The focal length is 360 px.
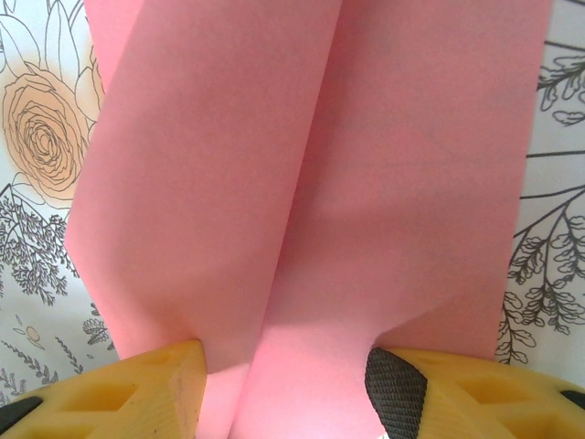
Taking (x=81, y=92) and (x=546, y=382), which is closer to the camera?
(x=546, y=382)

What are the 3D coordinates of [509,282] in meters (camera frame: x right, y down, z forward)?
(0.043, 0.013, 0.071)

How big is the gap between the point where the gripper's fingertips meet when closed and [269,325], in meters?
0.011

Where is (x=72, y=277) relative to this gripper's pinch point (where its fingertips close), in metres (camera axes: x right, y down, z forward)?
(-0.081, -0.015, 0.033)

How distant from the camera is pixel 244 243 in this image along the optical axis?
0.277 ft

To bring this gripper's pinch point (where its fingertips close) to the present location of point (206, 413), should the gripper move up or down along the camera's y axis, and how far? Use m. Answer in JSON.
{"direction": "down", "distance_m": 0.026}

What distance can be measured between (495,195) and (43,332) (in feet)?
0.563

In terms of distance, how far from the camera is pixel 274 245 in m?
0.086

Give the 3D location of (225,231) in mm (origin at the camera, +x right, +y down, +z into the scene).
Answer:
(-16, 3, 83)

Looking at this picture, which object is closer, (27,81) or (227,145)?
(227,145)

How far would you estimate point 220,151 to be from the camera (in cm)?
7.6

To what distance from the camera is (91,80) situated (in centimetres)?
9.4

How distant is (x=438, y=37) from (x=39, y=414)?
0.303 ft

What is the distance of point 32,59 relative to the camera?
10.0cm

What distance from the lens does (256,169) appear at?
3.03 inches

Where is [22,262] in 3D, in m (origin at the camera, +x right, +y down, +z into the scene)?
(-0.105, 0.017, 0.136)

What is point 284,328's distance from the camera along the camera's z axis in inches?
3.73

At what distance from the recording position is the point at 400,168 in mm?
71

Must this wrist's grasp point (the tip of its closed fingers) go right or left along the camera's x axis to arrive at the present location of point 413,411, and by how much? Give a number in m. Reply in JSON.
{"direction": "right", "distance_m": 0.024}

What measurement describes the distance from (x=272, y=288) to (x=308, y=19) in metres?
0.061

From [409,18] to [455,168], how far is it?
0.028 metres

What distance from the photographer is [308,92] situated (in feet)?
0.232

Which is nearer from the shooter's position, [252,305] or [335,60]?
[335,60]

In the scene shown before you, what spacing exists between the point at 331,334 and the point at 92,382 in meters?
0.053

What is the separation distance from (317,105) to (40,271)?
0.408 feet
